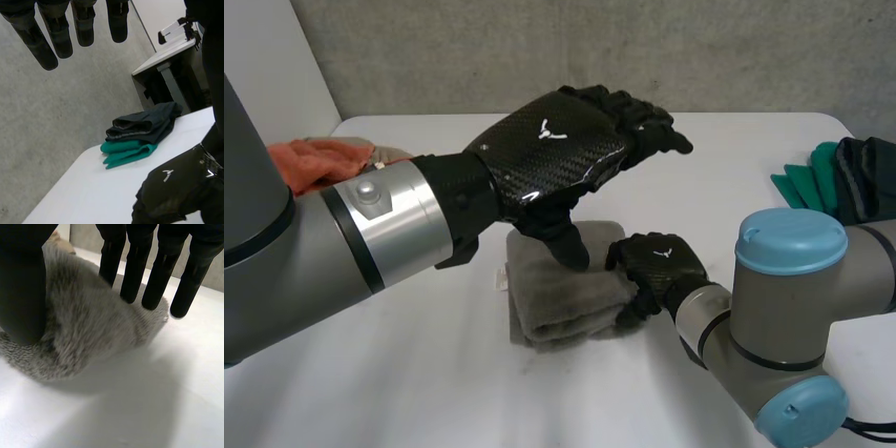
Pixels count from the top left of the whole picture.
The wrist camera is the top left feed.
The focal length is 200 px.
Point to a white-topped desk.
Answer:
(163, 59)

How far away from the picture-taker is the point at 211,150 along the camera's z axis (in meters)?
0.23

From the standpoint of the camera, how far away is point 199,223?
312mm

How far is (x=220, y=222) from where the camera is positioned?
219 millimetres

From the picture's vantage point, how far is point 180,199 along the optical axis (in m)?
0.22

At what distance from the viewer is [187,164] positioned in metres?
0.23

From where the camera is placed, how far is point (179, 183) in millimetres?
221
